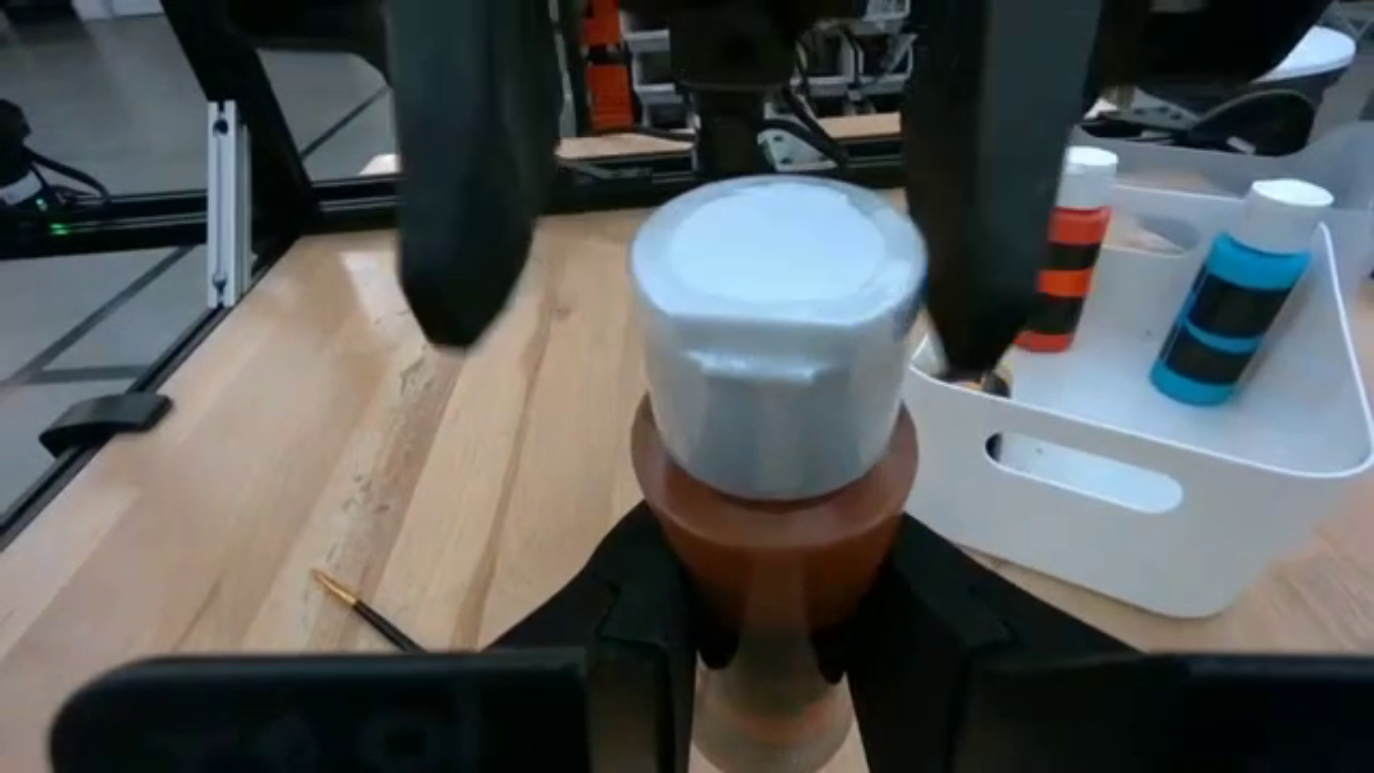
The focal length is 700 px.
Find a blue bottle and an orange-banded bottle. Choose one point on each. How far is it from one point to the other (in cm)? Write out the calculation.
Blue bottle: at (1261, 254), depth ~ 28.3 cm
Orange-banded bottle: at (776, 258), depth ~ 5.9 cm
Difference across the image ~ 23.2 cm
Depth difference = 28.3 - 5.9 = 22.4 cm
Straight-line distance = sqrt(difference across the image**2 + depth difference**2) = sqrt(23.2**2 + 22.4**2) = 32.2 cm
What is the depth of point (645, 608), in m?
0.07
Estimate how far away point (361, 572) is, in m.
0.29
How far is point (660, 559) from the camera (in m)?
0.08
